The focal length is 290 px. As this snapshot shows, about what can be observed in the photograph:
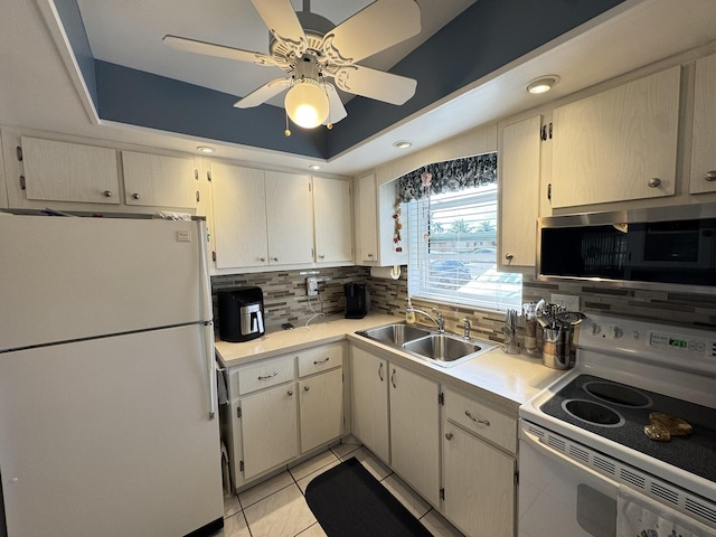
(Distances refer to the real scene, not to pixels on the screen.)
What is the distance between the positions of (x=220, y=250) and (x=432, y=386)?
63.0 inches

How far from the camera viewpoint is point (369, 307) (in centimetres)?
283

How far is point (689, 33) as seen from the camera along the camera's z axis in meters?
0.92

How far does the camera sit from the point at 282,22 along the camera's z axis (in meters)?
0.85

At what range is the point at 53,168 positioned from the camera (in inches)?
59.8

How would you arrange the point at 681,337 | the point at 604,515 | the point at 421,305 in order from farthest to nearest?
the point at 421,305
the point at 681,337
the point at 604,515

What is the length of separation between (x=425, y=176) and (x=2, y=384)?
2.40m

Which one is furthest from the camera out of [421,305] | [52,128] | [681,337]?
[421,305]

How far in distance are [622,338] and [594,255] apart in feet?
1.40

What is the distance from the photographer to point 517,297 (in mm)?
1805

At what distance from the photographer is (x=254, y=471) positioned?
6.03ft

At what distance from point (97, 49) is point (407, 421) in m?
2.58

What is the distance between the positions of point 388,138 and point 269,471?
89.0 inches

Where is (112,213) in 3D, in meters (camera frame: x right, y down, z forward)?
(-1.45, -0.33, 1.72)

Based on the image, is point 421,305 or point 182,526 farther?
point 421,305

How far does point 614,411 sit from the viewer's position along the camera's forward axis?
1.08 meters

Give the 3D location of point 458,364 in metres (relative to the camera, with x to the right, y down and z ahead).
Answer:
(0.53, 0.50, 1.54)

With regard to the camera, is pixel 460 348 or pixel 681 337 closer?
pixel 681 337

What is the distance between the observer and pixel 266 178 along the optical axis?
2.19 meters

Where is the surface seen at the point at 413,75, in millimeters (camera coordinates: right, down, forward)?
(295, -1029, 1559)

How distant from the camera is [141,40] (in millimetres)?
1436

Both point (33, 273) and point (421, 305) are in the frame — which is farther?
point (421, 305)

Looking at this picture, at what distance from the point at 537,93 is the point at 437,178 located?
0.88 m
